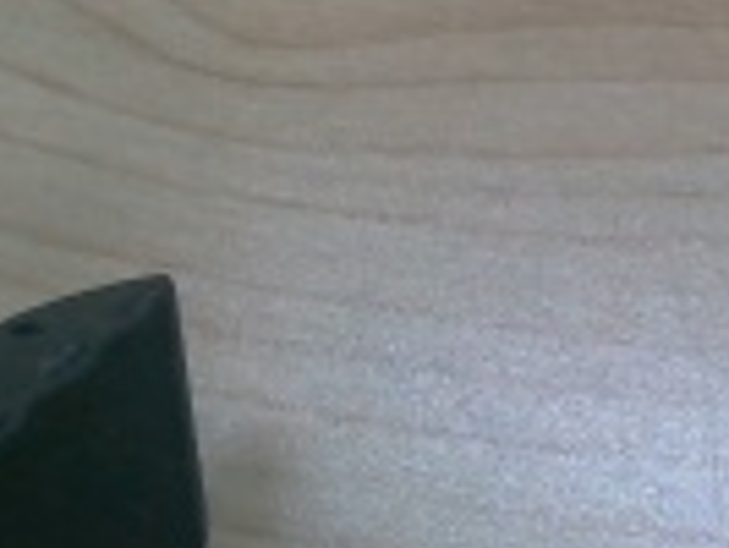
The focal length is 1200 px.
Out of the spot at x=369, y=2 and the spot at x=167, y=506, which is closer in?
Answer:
the spot at x=167, y=506
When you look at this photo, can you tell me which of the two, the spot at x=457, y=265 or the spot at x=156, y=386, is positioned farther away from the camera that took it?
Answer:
the spot at x=457, y=265
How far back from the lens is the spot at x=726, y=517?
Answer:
around 94 mm
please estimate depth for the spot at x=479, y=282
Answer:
around 109 mm
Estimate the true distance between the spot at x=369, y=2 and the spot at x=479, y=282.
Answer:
around 34 mm
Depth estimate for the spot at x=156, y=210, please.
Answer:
around 120 mm
